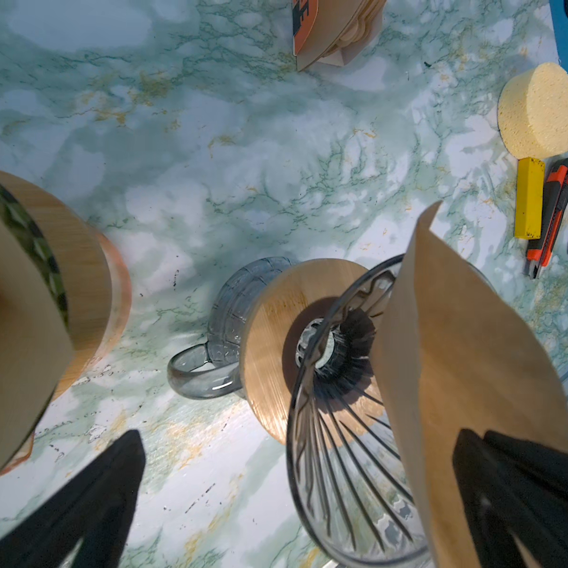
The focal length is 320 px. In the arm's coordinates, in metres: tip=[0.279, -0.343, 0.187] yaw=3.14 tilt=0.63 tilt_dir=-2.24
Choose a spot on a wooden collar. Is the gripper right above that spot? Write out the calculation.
Wooden collar: pixel (275, 344)
Spot straight below the gripper: (290, 442)
Offset right in the picture ≈ 0.020 m, ignoring height (the point only appears left of the landing spot because of the viewpoint)
Offset up in the picture ≈ 0.013 m
Picture right, in the arm's axes = (cos(yaw), sin(yaw)) = (cos(3.14), sin(3.14)) = (-1.000, 0.002)
Picture up, in the arm's axes = (-sin(yaw), cos(yaw)) = (-0.002, -1.000)
Move = offset right × picture right + offset up × picture up = 0.020 × (-1.000, 0.002) + 0.013 × (-0.002, -1.000) = (-0.020, -0.013) m
Goal = tip + move = (0.279, -0.343) + (-0.020, -0.013) = (0.259, -0.356) m
Distance to move = √((-0.020)² + (-0.013)²) = 0.024 m
Lined up (within 0.02 m)? 0.024 ≥ 0.02, so no
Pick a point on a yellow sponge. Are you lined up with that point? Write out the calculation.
Yellow sponge: pixel (538, 108)
Spot straight below the gripper: (290, 442)
Offset right in the picture ≈ 0.359 m
Offset up in the picture ≈ 0.217 m
Picture right, in the arm's axes = (cos(yaw), sin(yaw)) = (cos(3.14), sin(3.14)) = (-1.000, 0.002)
Picture up, in the arm's axes = (-sin(yaw), cos(yaw)) = (-0.002, -1.000)
Move = offset right × picture right + offset up × picture up = 0.359 × (-1.000, 0.002) + 0.217 × (-0.002, -1.000) = (-0.359, -0.216) m
Goal = tip + move = (0.279, -0.343) + (-0.359, -0.216) = (-0.080, -0.559) m
Distance to move = √((-0.359)² + (-0.216)²) = 0.419 m
Lined up (within 0.02 m)? 0.419 ≥ 0.02, so no
